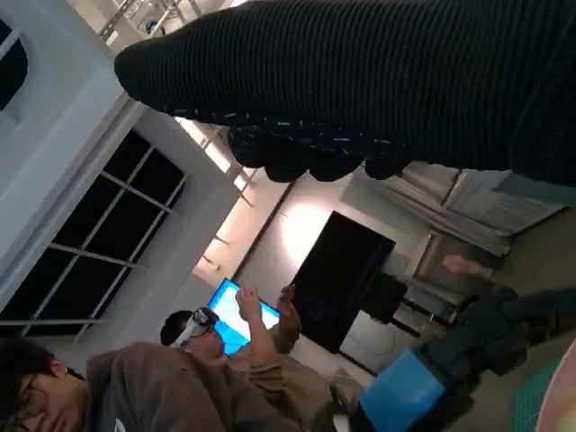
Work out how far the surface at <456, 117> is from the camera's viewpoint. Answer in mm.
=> 60
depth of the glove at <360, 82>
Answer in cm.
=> 6.4
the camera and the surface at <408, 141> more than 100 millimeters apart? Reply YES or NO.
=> NO
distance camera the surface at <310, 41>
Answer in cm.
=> 6.5
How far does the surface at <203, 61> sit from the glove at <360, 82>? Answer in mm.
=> 33
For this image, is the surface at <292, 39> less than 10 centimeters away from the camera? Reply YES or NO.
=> YES
